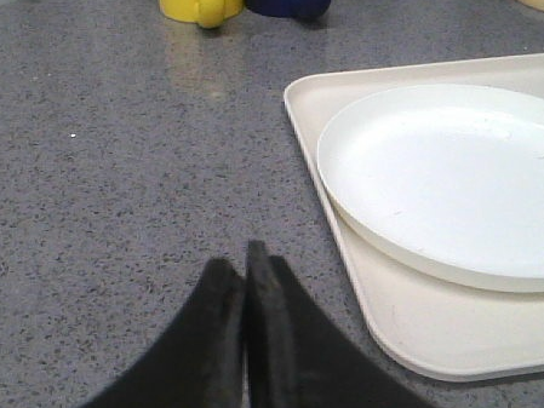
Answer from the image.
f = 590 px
- Distance of the surface at (305, 248) from the lens?
- roughly 32.2 cm
- Assess if the surface at (463, 254) is at a larger distance from the camera than the surface at (139, 168).
- no
- From where this photo was taken, how far away is the surface at (408, 337)?
- roughly 27.7 cm
- In the actual world, the surface at (291, 153) is how far from the surface at (408, 337)?
- roughly 15.8 cm
- From where this photo was taken, how far away is the surface at (291, 153)?
- roughly 39.5 cm
- Tell me if the surface at (4, 326) is nearer to the camera than 50 cm.
- yes
